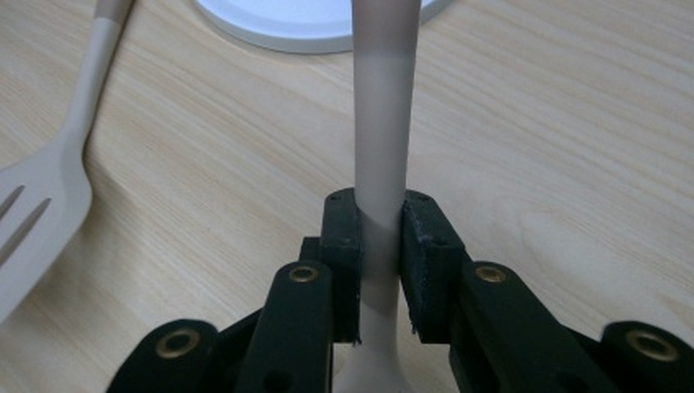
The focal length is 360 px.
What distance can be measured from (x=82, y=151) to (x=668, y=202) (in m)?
0.313

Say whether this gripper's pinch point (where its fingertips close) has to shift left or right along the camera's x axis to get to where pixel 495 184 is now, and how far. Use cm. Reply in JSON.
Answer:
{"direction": "right", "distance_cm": 6.6}

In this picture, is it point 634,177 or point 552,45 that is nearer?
point 634,177

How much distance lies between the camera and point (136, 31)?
0.227m

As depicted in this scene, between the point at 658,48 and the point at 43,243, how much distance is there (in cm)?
32.5

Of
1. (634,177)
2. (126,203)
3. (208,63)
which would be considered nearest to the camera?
(634,177)

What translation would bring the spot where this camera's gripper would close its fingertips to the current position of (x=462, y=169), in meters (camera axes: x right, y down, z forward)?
(0.051, -0.020, 0.070)

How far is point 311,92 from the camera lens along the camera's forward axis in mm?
203

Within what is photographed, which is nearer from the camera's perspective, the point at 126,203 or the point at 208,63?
the point at 126,203

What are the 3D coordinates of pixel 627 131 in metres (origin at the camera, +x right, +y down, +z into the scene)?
(0.144, -0.033, 0.180)

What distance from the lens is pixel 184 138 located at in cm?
20.3

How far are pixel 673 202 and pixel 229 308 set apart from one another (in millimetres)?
220

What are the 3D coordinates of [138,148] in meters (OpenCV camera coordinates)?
(-0.120, -0.028, 0.204)

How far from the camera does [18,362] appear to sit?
17.7 centimetres

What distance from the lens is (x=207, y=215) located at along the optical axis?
18.9cm

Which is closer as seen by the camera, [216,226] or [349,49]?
[216,226]

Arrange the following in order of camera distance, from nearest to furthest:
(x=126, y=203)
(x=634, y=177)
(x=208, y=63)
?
(x=634, y=177), (x=126, y=203), (x=208, y=63)

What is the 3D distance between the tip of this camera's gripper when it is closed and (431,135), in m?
0.093

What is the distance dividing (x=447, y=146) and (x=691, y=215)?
0.117m

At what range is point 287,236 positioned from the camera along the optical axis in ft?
0.596

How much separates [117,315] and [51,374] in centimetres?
4.0

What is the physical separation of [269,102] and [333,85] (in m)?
0.038

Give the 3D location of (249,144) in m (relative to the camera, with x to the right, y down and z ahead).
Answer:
(-0.054, -0.028, 0.198)

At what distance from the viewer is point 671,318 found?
0.156 meters

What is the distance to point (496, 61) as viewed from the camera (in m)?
0.197

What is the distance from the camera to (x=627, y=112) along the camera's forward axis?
183mm

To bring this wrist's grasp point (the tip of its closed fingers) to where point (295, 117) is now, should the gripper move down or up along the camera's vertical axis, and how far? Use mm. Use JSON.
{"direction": "up", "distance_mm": 51}
